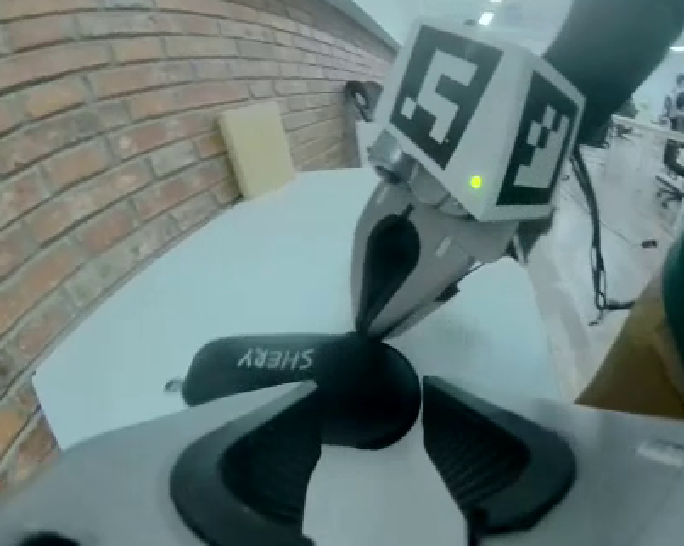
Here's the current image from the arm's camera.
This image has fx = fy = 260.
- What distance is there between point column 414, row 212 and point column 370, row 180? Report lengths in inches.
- Approx. 18.8 inches
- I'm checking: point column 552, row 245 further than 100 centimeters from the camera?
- Yes
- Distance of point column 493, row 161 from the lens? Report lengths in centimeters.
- Approx. 7.4 centimeters
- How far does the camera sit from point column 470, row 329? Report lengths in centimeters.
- Approx. 21.3 centimeters
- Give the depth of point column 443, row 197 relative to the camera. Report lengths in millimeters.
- Approx. 118 millimeters
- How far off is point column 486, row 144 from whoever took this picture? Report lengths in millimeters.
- Approx. 75 millimeters
